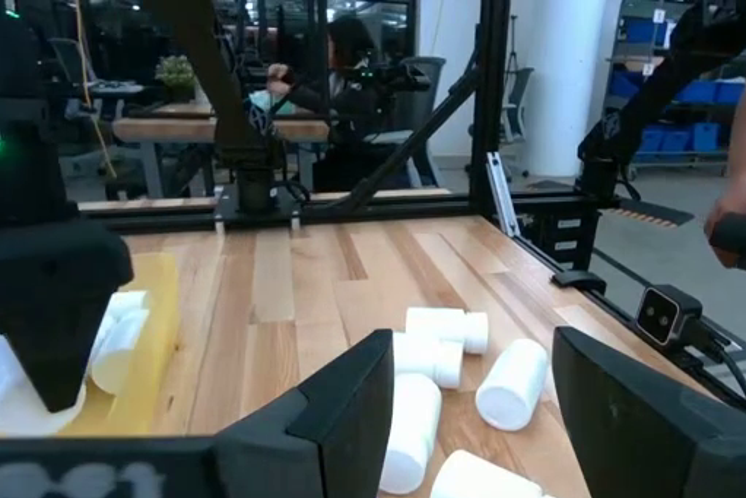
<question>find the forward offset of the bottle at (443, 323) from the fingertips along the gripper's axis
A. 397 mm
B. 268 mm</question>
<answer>B. 268 mm</answer>
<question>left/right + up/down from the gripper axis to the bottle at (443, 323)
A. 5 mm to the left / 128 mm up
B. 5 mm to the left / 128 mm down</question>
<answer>B. 5 mm to the left / 128 mm down</answer>
